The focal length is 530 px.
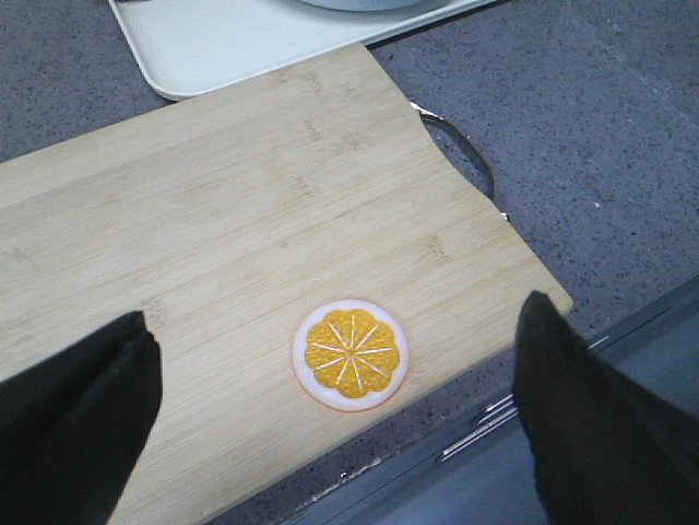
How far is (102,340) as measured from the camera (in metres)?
0.088

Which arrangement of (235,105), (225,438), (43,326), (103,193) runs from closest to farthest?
(225,438)
(43,326)
(103,193)
(235,105)

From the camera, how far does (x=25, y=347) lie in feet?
0.880

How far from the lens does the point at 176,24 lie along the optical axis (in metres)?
0.419

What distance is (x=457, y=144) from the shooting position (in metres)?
0.363

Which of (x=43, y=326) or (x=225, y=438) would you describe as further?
(x=43, y=326)

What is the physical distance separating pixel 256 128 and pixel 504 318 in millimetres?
193

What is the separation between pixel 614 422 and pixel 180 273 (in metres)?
0.252

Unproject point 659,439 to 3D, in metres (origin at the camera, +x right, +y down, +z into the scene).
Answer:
(0.039, 0.025, 0.068)

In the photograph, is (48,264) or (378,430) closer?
(378,430)

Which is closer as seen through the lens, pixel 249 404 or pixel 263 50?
pixel 249 404

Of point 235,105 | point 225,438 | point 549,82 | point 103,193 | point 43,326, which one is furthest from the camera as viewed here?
point 549,82

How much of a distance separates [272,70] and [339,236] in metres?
0.143

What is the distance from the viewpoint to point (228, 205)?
31.6cm

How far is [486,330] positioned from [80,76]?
332 millimetres

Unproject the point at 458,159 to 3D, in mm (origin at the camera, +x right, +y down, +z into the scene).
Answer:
(72, -52, 356)

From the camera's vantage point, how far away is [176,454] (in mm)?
245

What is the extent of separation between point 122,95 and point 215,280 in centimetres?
17.7

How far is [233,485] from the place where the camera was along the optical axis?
239mm

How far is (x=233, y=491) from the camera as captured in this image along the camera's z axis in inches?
9.34

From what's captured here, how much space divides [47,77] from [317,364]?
0.296m

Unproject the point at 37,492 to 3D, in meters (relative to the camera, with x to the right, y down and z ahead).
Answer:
(-0.040, 0.033, 0.069)

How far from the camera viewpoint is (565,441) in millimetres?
87
